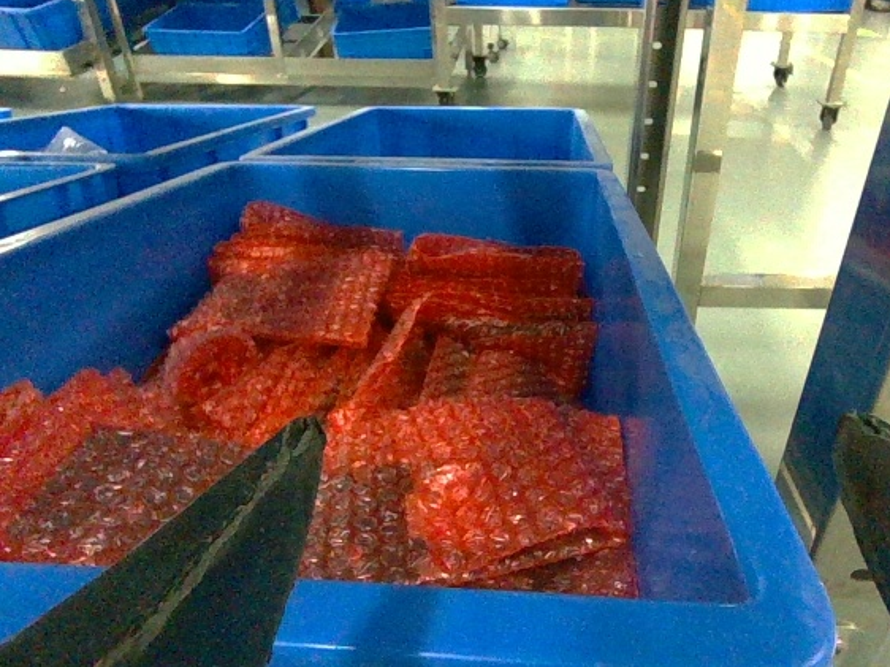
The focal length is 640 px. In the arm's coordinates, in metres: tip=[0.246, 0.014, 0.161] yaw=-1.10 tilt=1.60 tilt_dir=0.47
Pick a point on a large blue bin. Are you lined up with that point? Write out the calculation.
Large blue bin: at (757, 596)
Where the gripper would land if lowered vertically: (559, 624)
Gap right in the picture ~ 0.040 m
Gap up in the picture ~ 0.006 m
Picture right, in the arm's axes = (cos(yaw), sin(yaw)) = (cos(-1.10), sin(-1.10)) = (0.454, -0.891)
Picture up, in the arm's axes = (-sin(yaw), cos(yaw)) = (0.891, 0.454)
Move = gap right * picture right + gap up * picture up = 0.040 * (0.454, -0.891) + 0.006 * (0.891, 0.454) = (0.024, -0.033) m
New position = tip + move = (0.246, 0.014) + (0.024, -0.033) = (0.270, -0.019) m
Distance to move = sqrt(0.024**2 + (-0.033)**2) = 0.041 m
Lined up (within 0.02 m)? 0.041 >= 0.02, so no
